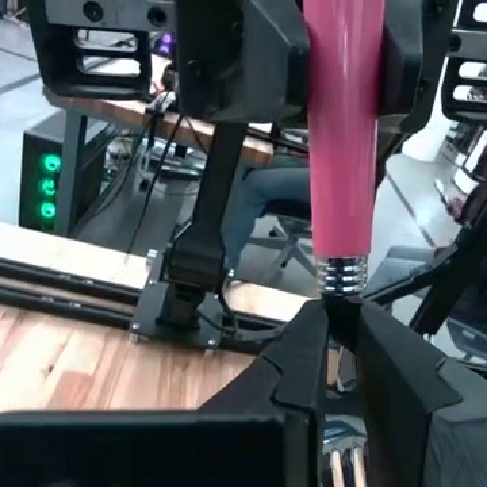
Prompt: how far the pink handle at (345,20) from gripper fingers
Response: About 6.8 cm

